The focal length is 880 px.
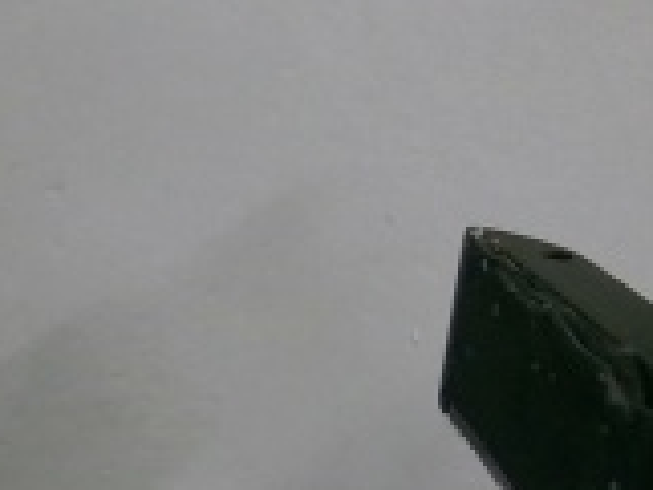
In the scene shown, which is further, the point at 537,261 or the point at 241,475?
the point at 241,475

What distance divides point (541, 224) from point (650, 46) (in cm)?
5.1

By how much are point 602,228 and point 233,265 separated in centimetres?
6.8

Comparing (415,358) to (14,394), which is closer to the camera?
(14,394)

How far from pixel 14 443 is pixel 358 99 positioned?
86 millimetres

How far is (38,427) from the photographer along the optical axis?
0.395ft

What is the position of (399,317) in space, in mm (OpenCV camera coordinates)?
(11, 12, 148)

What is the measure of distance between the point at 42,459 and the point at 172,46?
76mm

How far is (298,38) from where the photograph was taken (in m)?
0.165

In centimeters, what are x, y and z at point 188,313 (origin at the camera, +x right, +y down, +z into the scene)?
(-2.1, 1.1, 13.6)

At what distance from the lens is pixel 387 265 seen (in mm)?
151

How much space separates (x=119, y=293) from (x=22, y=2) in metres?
0.057

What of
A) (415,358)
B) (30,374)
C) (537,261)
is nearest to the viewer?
(537,261)

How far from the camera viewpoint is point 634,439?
81 mm

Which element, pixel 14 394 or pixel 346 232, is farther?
pixel 346 232

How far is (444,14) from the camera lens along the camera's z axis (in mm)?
179

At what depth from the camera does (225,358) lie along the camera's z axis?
0.135m

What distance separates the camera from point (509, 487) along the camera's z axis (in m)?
0.101

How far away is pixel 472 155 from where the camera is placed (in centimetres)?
16.7

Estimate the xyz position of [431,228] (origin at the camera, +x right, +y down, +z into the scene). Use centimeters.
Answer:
(1.7, -0.2, 15.8)

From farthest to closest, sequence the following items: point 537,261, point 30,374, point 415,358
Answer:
point 415,358 > point 30,374 > point 537,261

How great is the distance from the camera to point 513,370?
0.100 meters
